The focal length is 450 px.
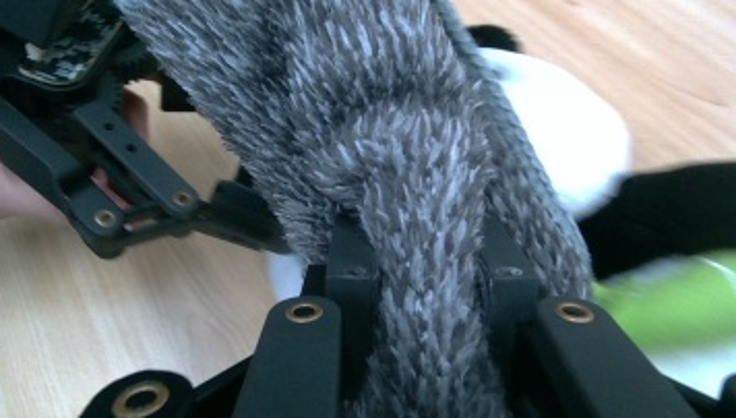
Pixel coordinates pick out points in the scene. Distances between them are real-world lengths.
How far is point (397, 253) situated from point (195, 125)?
0.238 m

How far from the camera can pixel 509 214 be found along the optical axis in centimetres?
9.7

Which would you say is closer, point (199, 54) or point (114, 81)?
point (199, 54)

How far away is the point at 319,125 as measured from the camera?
90 mm

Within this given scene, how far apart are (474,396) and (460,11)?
263 mm

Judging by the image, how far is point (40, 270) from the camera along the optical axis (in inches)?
10.12

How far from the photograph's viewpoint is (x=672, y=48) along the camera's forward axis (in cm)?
24.6

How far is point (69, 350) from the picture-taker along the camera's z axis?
23.5 cm

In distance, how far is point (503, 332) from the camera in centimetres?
7.5

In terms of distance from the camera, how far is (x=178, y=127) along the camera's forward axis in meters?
0.282

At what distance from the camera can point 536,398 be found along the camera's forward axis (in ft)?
0.225

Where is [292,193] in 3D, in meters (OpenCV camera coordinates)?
(-0.016, -0.003, 0.098)

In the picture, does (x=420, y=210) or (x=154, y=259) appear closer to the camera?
(x=420, y=210)

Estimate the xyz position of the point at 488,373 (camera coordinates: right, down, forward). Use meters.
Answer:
(0.020, 0.027, 0.074)

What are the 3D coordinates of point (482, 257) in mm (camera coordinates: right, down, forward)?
(20, 9, 80)

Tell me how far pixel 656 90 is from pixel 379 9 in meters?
0.215

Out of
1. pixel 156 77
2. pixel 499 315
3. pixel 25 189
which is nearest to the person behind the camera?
pixel 499 315

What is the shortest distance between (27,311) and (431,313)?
26.6 centimetres

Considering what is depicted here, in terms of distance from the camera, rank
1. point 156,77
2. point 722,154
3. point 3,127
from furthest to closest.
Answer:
point 722,154 → point 156,77 → point 3,127

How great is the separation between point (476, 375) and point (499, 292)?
1.4cm

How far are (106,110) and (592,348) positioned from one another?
155 mm

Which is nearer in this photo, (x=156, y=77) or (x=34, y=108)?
(x=34, y=108)

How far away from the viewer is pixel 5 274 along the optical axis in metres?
0.260
